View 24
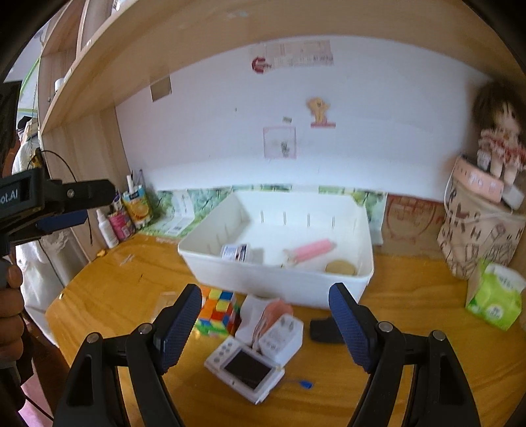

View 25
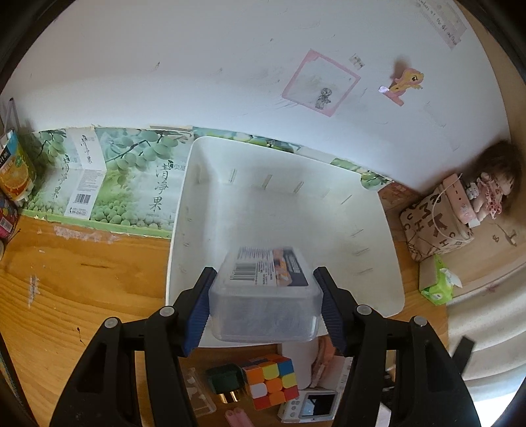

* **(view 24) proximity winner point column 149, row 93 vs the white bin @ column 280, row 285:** the white bin @ column 280, row 285
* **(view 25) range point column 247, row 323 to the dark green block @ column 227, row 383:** 151 mm
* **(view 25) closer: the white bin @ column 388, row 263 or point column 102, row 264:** point column 102, row 264
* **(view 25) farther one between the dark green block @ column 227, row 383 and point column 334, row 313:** the dark green block @ column 227, row 383
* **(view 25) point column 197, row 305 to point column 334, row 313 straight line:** 60 mm
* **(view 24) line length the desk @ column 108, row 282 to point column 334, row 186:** 596 mm
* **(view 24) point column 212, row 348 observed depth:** 255 mm
